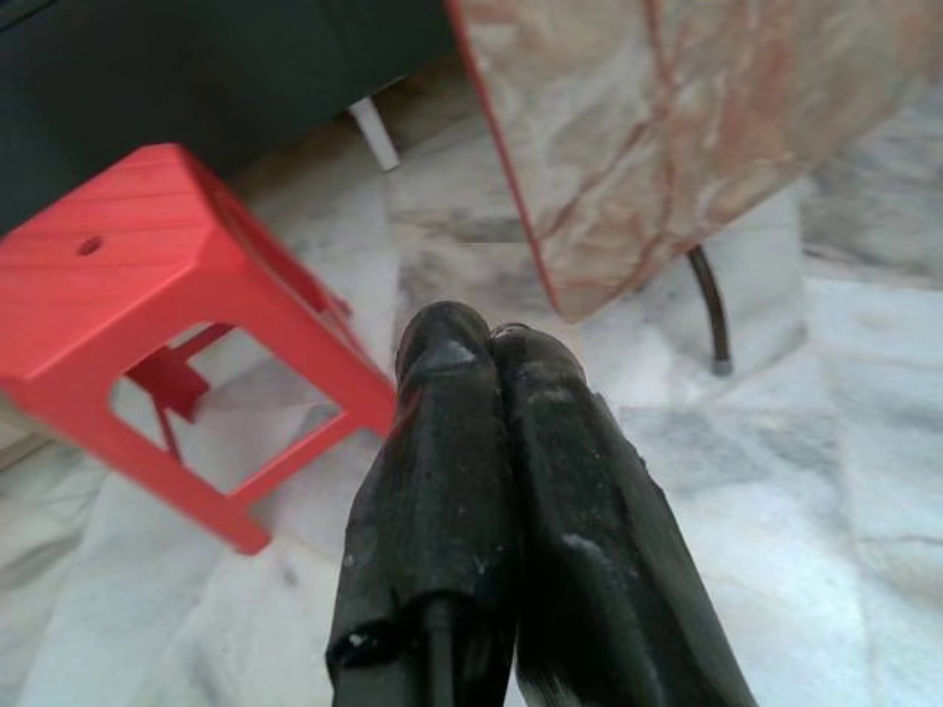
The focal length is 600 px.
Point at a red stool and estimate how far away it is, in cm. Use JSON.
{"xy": [146, 280], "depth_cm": 58.7}
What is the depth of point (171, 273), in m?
0.582
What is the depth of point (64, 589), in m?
0.947
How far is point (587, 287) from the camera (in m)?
0.626
